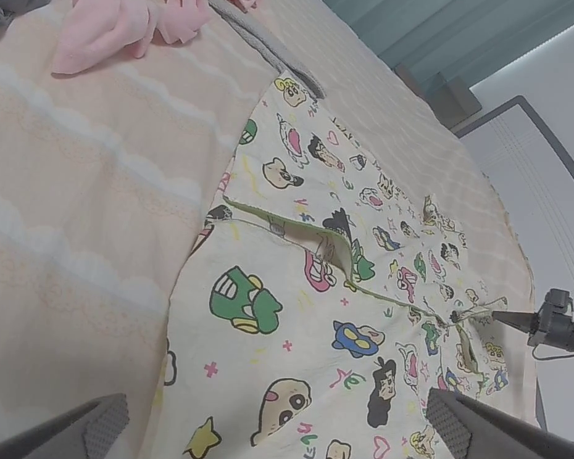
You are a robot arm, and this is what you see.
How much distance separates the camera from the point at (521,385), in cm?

About 58 cm

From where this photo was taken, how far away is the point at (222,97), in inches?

About 11 in

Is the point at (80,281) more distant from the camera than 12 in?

No

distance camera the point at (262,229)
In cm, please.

About 22 cm

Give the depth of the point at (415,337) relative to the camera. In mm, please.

About 336 mm

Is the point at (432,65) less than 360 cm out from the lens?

Yes

